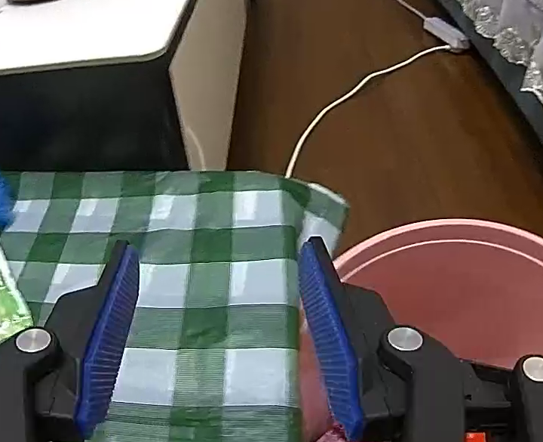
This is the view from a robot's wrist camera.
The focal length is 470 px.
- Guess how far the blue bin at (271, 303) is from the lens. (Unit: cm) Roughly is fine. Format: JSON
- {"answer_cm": null}
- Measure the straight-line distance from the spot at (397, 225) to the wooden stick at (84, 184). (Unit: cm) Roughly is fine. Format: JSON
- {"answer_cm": null}
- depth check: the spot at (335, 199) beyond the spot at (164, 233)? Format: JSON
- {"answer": true}
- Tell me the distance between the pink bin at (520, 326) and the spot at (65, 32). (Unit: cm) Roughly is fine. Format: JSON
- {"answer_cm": 43}
